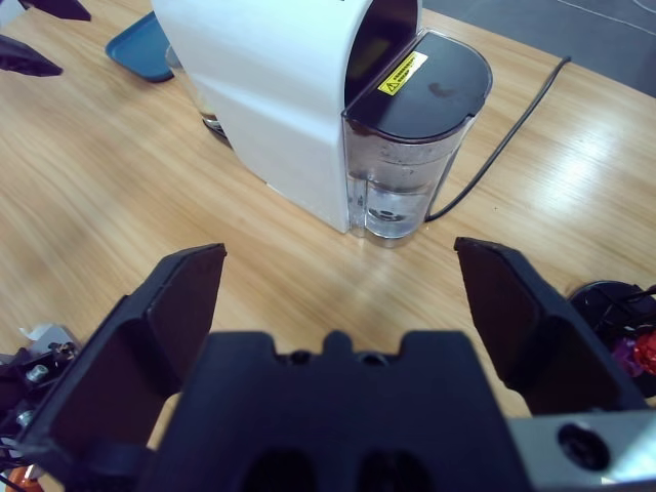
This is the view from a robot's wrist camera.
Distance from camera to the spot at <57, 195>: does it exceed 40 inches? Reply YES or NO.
NO
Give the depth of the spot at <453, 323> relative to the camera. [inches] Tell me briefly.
The spot at <453, 323> lies at roughly 12.0 inches from the camera.
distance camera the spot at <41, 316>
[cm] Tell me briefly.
In camera coordinates, the spot at <41, 316> has a depth of 33.9 centimeters.
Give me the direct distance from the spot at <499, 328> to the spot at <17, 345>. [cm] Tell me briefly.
Between the spot at <499, 328> and the spot at <17, 345>, the distance is 47.2 centimeters.
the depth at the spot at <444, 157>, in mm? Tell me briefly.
In camera coordinates, the spot at <444, 157> has a depth of 214 millimeters.
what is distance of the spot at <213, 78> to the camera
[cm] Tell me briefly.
The z-distance from the camera to the spot at <213, 78> is 26.4 centimeters.
